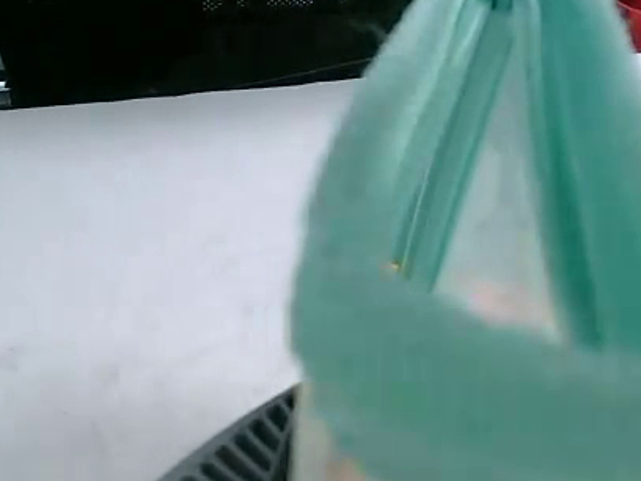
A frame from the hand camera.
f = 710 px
The spot at (184, 283) further away than the spot at (101, 434)? yes
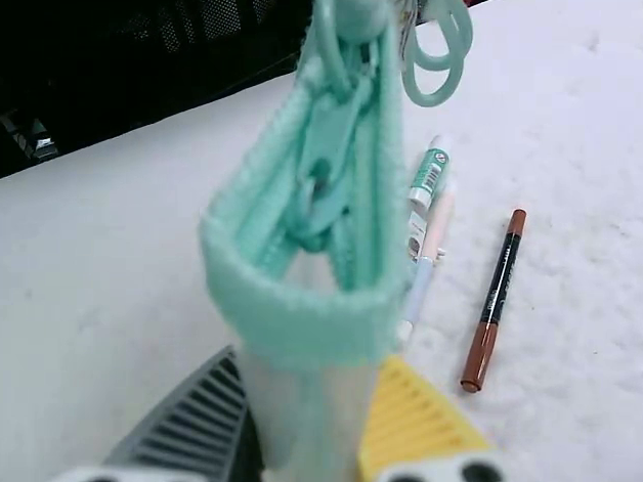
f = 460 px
The spot at (135, 384) further away than the spot at (125, 182)? no
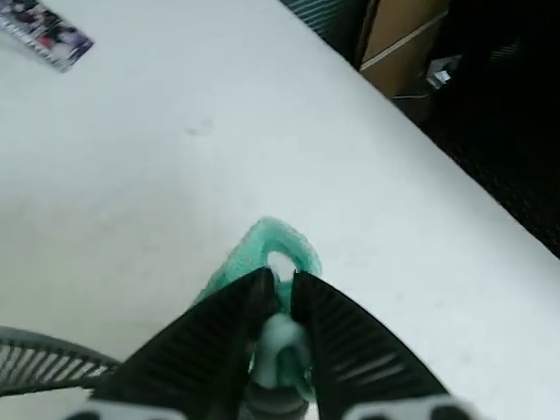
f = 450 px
The spot at (148, 97) further away than the spot at (146, 413)? yes
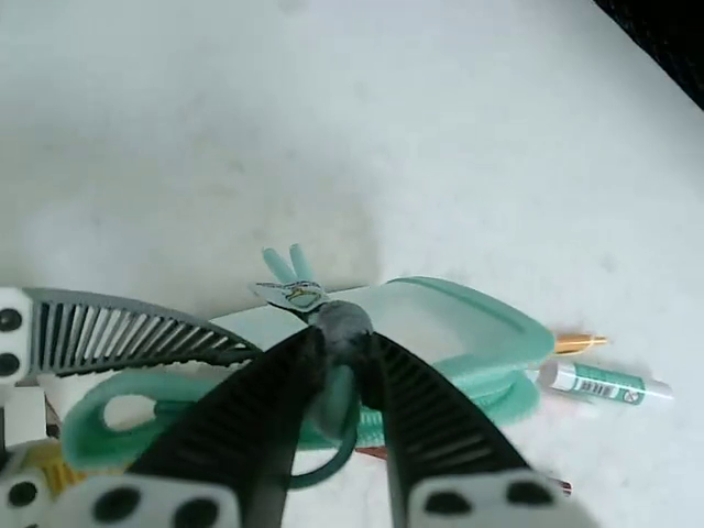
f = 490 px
The spot at (356, 365) further away than the spot at (197, 90)? no
